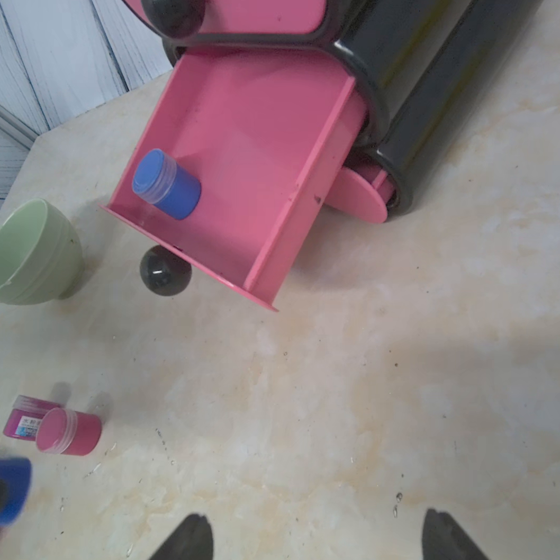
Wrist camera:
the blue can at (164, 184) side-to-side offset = 10.2 cm to the left
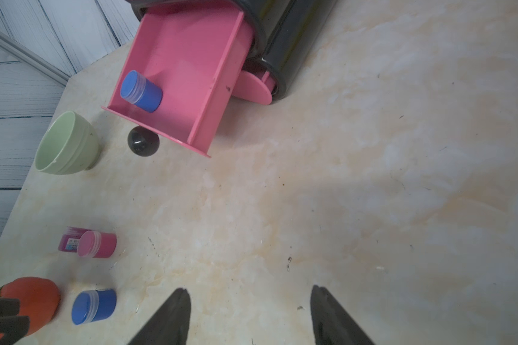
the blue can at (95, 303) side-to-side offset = 18.5 cm to the left
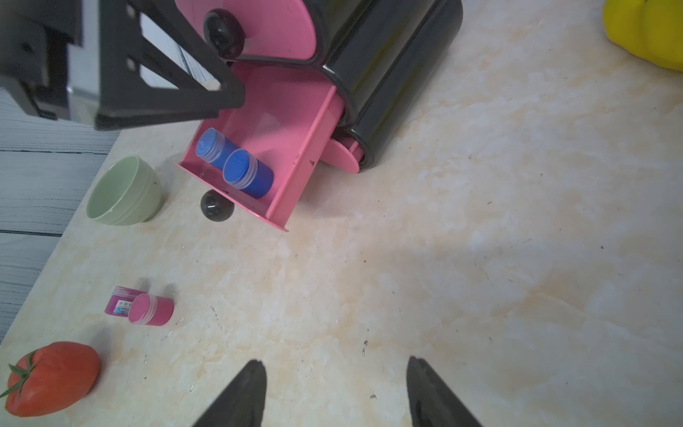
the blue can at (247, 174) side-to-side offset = 7.9 cm to the left
